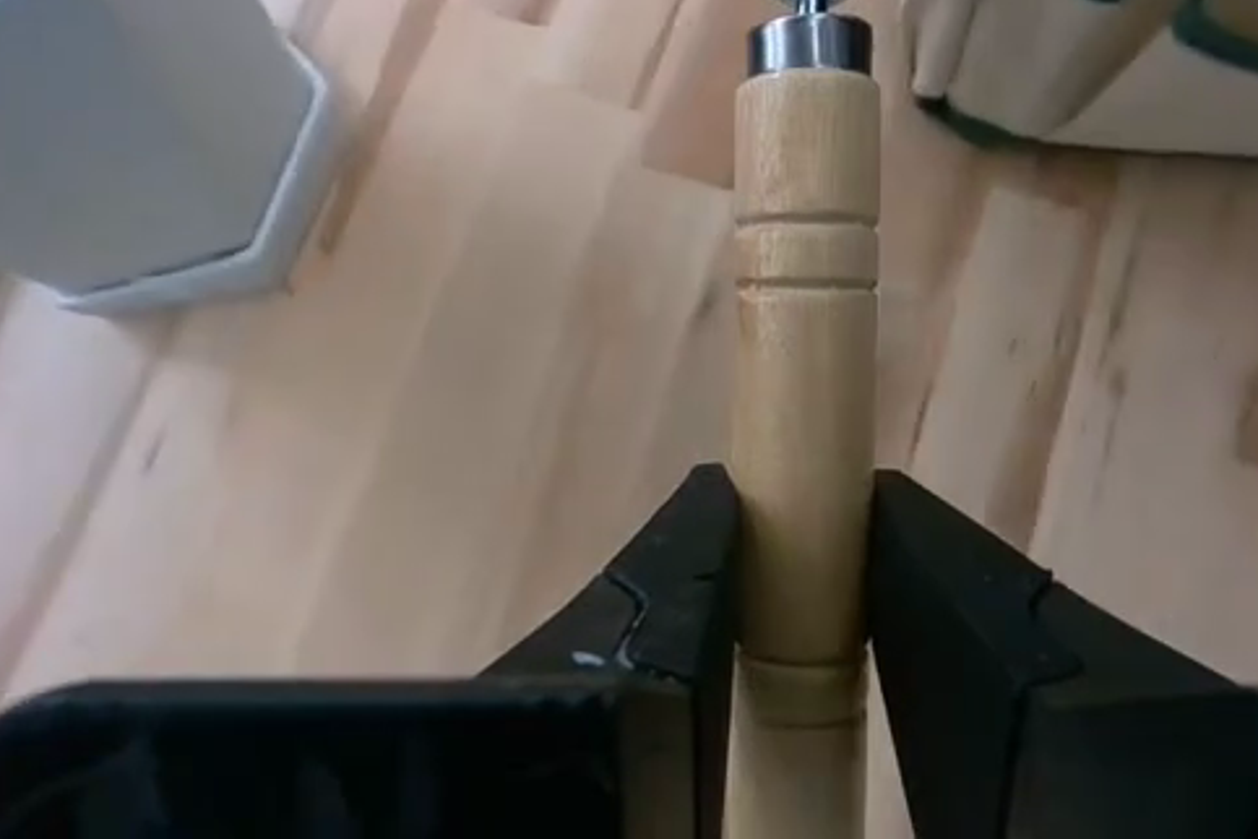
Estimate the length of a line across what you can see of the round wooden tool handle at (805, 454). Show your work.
Real span ≈ 1.6 cm
Edges: (732, 454), (870, 455)
Span in pixels = √((870 − 732)² + (455 − 454)²) = 138 px
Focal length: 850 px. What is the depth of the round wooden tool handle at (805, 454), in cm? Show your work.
Depth = focal length × real span / span in pixels = 850 × 1.6 / 138 = 9.9 cm
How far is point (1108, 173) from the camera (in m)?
0.310
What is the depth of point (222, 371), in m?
0.303
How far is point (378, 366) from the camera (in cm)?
30.2
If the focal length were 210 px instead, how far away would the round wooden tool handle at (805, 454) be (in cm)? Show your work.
Depth = focal length × real span / span in pixels = 210 × 1.6 / 138 = 2.4 cm
